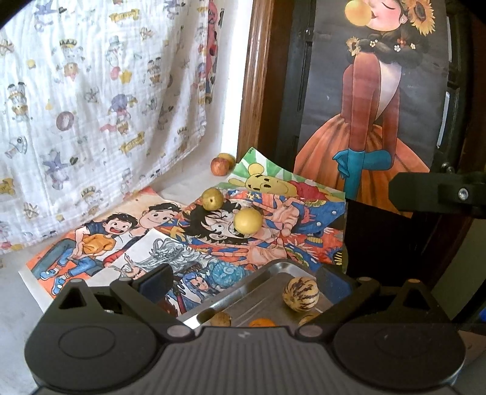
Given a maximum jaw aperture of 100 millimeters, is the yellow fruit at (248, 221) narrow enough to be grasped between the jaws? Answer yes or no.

Yes.

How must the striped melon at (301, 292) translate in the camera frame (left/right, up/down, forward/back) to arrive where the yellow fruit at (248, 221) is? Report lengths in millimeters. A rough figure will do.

68 millimeters left, 90 millimeters up, 164 millimeters forward.

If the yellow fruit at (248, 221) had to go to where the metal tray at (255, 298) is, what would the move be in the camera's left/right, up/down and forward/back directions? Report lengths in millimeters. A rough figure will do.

8 millimeters right, 111 millimeters down, 127 millimeters back.

